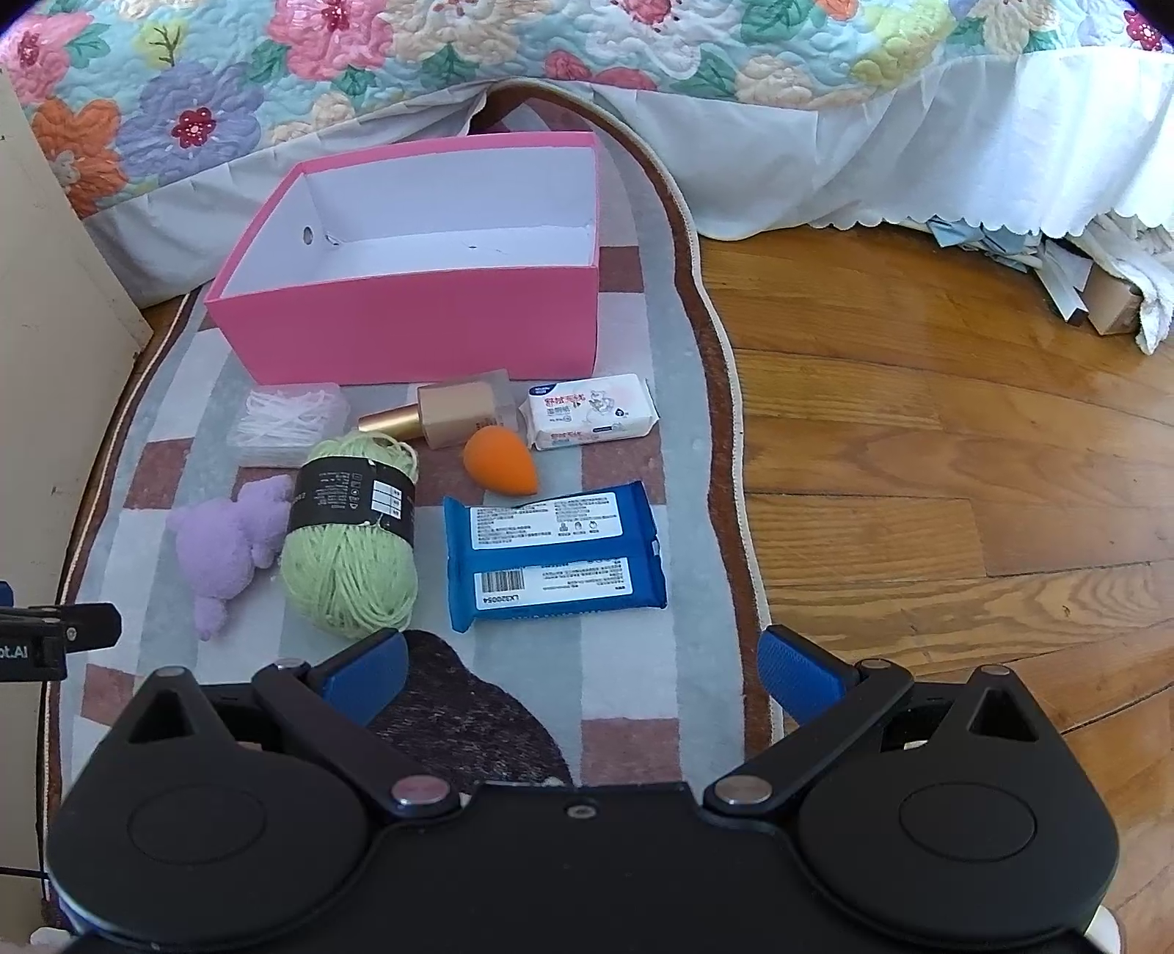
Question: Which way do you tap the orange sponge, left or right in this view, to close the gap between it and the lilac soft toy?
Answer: Left.

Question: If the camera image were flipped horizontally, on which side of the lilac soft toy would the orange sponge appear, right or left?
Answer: Left.

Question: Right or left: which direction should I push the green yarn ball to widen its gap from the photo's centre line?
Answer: Left.

